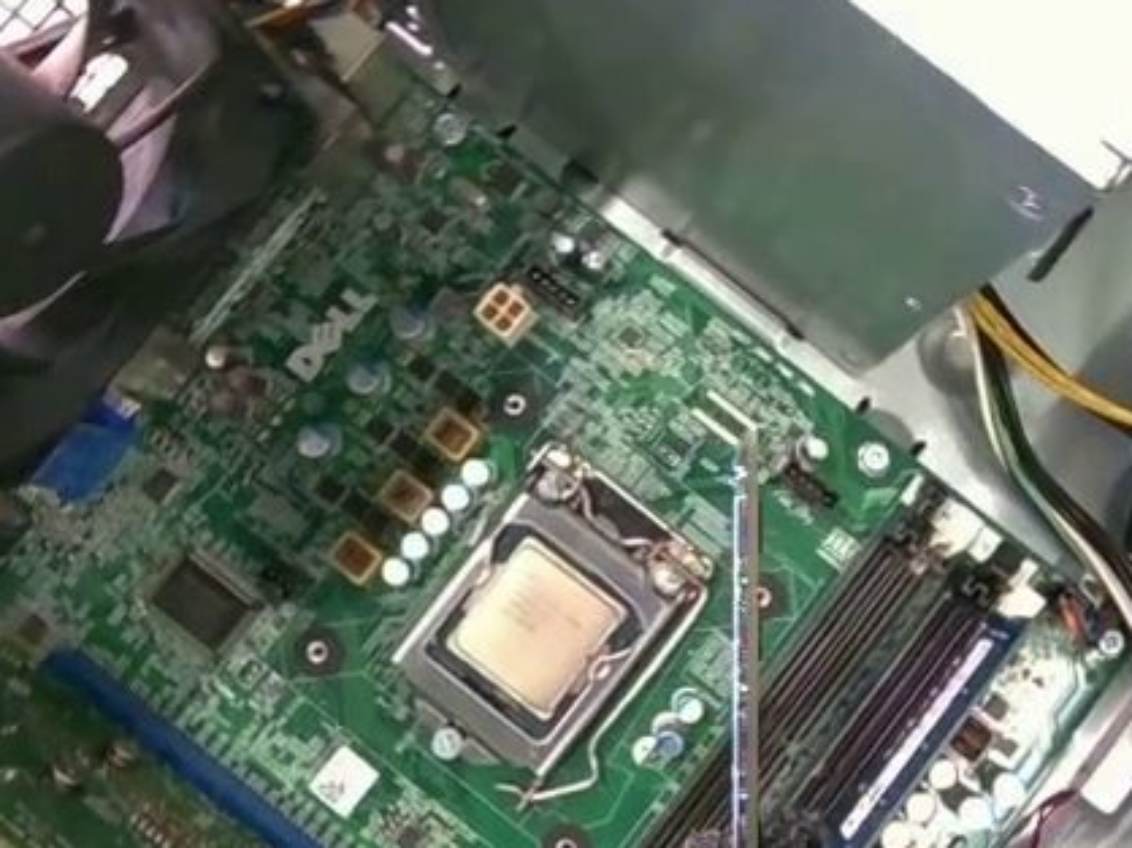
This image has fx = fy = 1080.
Question: To slide the motherboard at (326, 675) toward the centre of the photo, which side of it should I push, left or right?
Options: left | right
Answer: left

Question: Which half of the photo could you skip when looking for the part of the motherboard at (326, 675), right or left?
Options: left | right
Answer: right

Question: Moving the black fan away from the photo's centre by pulling: which side is the puller on, right or left?
Options: left | right
Answer: left

Question: If a flash went off at the camera, which object would its light reach first, the CPU socket or the black fan?
Options: the black fan | the CPU socket
Answer: the black fan

Question: Is the x-value of the black fan larger than that of the CPU socket in the image?
Options: no | yes
Answer: no

